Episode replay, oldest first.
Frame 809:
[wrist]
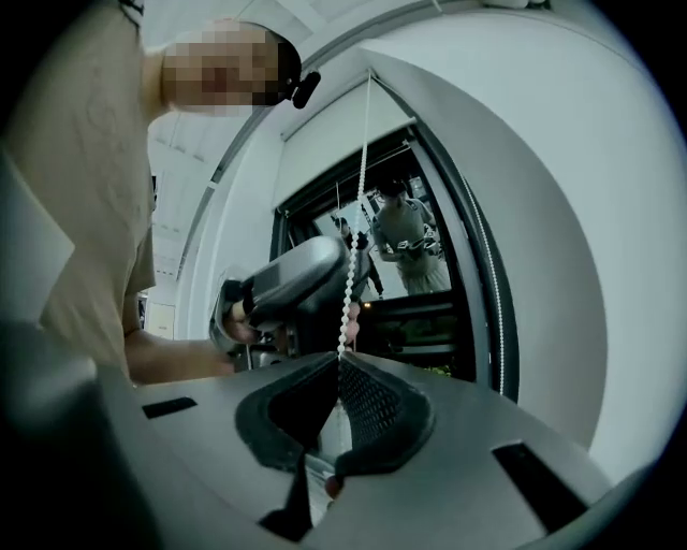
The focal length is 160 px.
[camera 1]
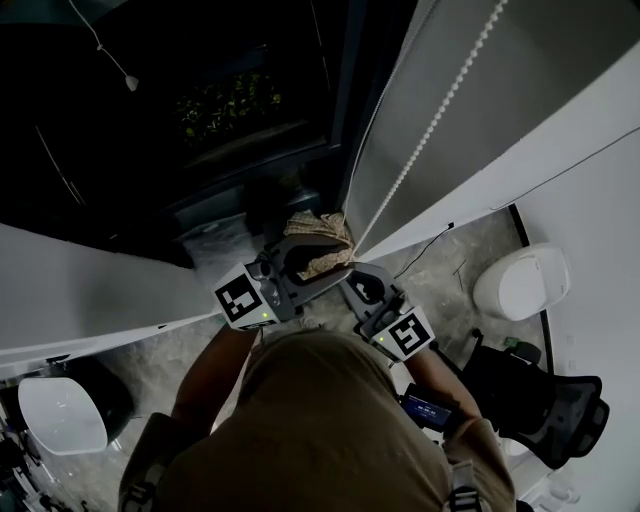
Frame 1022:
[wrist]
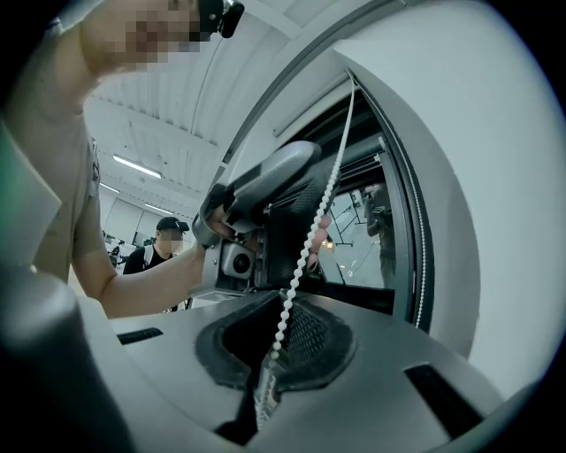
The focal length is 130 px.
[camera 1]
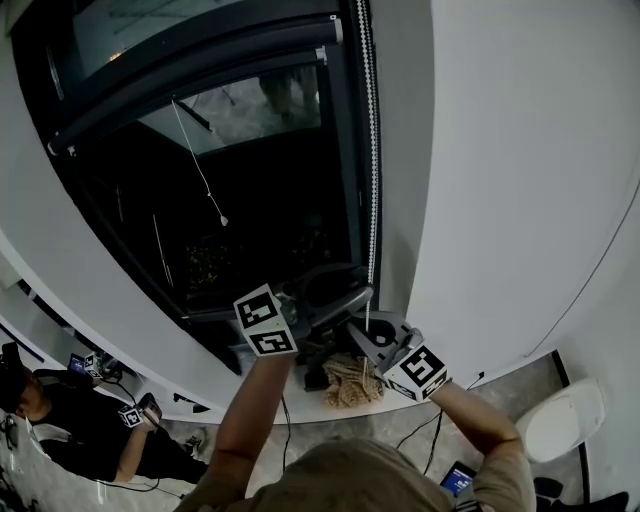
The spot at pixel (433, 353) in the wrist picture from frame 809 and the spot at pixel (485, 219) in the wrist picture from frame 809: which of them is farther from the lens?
The spot at pixel (433, 353) in the wrist picture from frame 809.
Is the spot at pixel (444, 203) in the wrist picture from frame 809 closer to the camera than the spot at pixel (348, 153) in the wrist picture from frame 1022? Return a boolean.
True
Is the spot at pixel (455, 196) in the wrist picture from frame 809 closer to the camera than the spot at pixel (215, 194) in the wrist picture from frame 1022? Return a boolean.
False
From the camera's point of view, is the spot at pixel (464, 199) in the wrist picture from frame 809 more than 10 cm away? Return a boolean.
True
